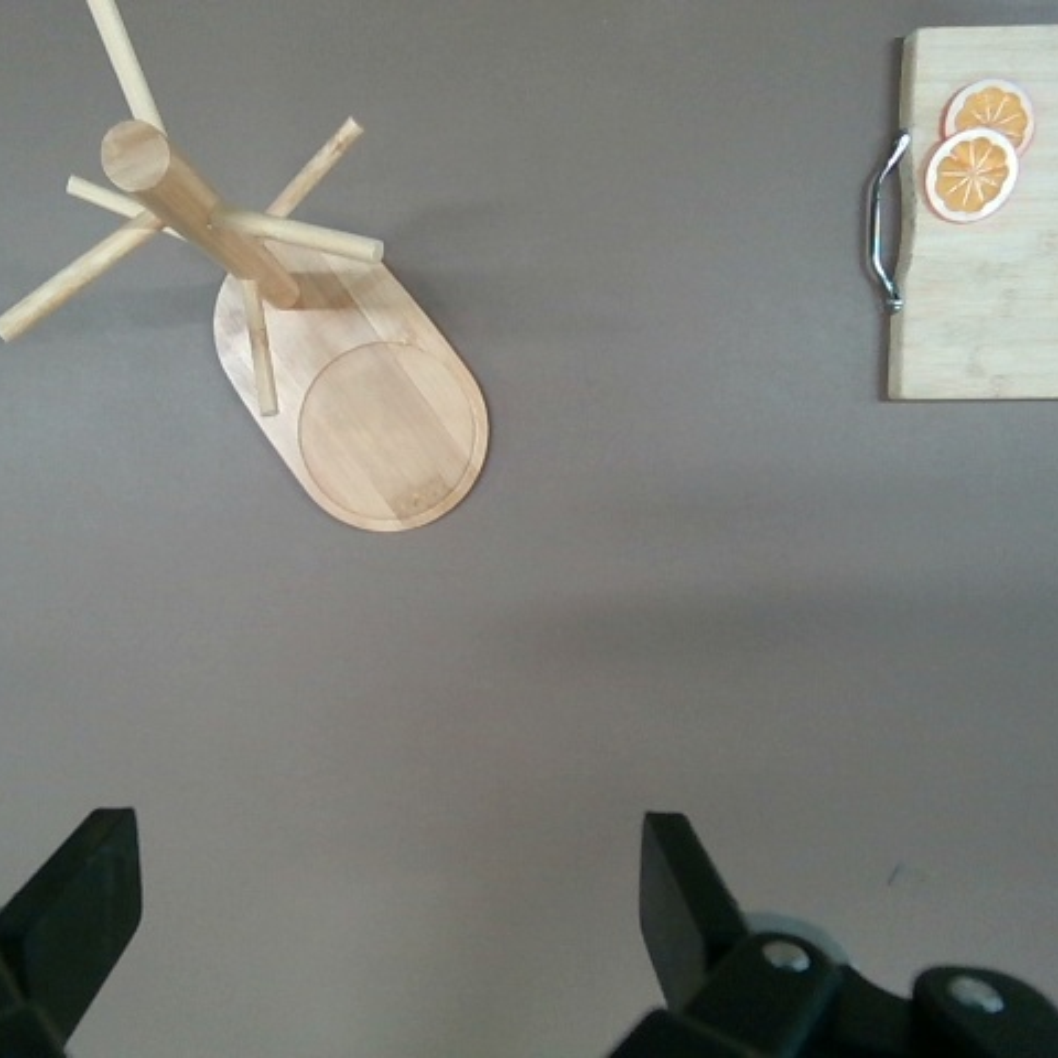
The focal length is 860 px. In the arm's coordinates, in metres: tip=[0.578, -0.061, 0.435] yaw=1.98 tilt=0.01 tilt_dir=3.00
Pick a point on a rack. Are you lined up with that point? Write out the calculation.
Rack: at (380, 408)
Going straight down, the gripper lands at: (426, 577)
Offset right in the image ≈ -0.029 m
Offset up in the image ≈ 0.117 m
Image right, in the arm's axes = (cos(yaw), sin(yaw)) = (cos(1.98), sin(1.98)) = (-0.398, 0.917)
Image up, in the arm's axes = (-sin(yaw), cos(yaw)) = (-0.917, -0.398)
Move = offset right × image right + offset up × image up = -0.029 × (-0.398, 0.917) + 0.117 × (-0.917, -0.398) = (-0.096, -0.073) m
New position = tip + move = (0.578, -0.061) + (-0.096, -0.073) = (0.482, -0.134) m
Length of the move = √((-0.096)² + (-0.073)²) = 0.121 m
Lined up (within 0.02 m)? 0.121 ≥ 0.02, so no
